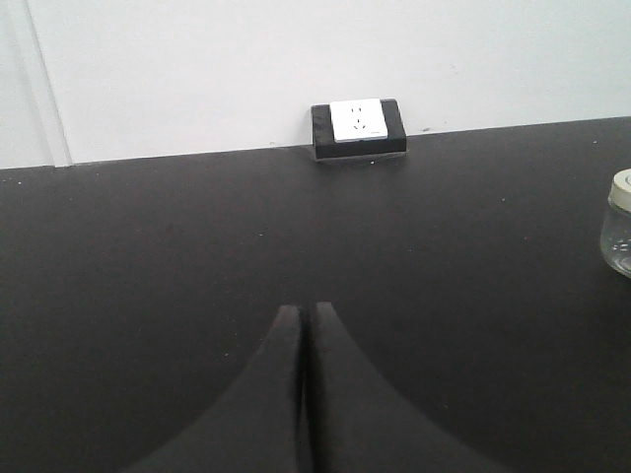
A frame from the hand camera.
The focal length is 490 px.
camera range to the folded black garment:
Not in frame
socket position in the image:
<359, 126>
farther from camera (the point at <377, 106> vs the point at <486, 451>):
The point at <377, 106>
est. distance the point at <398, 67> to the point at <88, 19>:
496 mm
